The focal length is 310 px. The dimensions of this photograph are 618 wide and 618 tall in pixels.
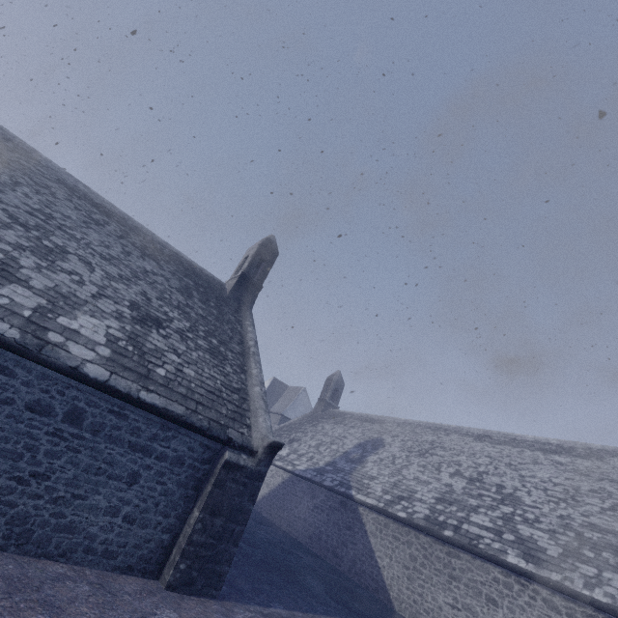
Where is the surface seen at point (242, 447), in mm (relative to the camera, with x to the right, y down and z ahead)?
(-1621, 3395, 7570)

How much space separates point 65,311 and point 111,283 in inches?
81.2

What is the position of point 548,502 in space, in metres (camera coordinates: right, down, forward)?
(9.30, 7.50, 11.98)

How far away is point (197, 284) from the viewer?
12.7m

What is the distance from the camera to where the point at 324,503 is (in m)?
16.2

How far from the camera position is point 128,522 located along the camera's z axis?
6.11 m

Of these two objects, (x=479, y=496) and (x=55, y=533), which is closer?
(x=55, y=533)

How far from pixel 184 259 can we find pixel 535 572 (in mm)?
16611

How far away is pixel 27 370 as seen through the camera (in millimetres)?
5590

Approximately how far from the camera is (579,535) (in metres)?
10.2

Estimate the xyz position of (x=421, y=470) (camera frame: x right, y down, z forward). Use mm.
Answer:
(5799, 8338, 15930)

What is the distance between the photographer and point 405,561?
12.0m

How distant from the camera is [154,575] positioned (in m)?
6.22

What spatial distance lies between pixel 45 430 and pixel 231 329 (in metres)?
6.63

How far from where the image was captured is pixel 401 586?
11.6 m

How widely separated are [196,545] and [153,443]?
89.8 inches

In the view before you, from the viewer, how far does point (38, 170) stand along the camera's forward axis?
34.9ft

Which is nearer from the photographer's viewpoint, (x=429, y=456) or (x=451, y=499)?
(x=451, y=499)

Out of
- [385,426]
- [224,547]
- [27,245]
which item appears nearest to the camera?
[224,547]

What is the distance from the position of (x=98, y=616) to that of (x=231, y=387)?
5.08 metres

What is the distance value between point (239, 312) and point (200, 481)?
7696 mm

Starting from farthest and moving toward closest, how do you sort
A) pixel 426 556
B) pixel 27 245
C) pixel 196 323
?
pixel 426 556 → pixel 196 323 → pixel 27 245

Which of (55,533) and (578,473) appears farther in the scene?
(578,473)
